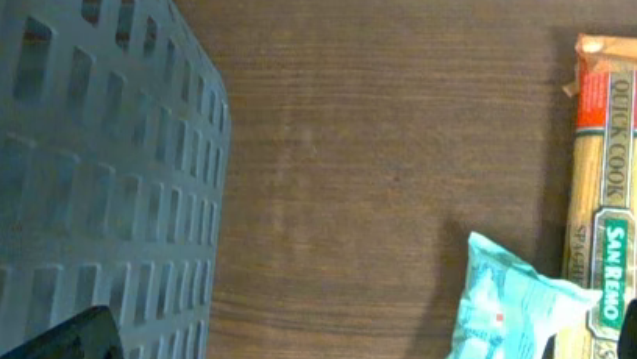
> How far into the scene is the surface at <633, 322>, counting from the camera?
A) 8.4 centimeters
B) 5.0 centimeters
A
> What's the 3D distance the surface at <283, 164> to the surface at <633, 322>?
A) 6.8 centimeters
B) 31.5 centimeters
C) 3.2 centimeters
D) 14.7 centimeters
B
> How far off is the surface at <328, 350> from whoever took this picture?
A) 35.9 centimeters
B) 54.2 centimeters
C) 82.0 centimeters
A
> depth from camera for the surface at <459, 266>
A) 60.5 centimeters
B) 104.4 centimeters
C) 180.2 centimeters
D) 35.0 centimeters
D
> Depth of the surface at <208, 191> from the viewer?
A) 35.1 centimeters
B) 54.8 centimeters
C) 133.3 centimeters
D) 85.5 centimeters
A
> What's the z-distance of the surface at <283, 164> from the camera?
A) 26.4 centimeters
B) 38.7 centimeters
B
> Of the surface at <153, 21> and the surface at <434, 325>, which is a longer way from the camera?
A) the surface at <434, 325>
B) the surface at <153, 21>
A
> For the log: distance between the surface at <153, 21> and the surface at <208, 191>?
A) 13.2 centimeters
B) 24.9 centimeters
A
